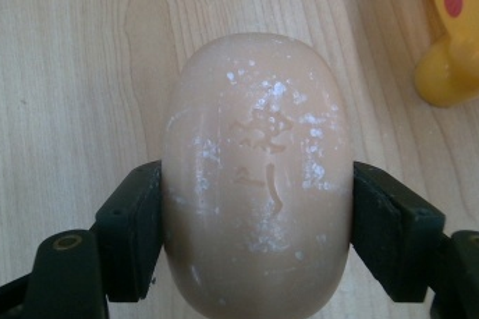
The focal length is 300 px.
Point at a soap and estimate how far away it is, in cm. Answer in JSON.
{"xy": [256, 160], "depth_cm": 7.4}
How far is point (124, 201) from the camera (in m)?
0.07
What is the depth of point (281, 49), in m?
0.09
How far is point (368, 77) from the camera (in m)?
0.14
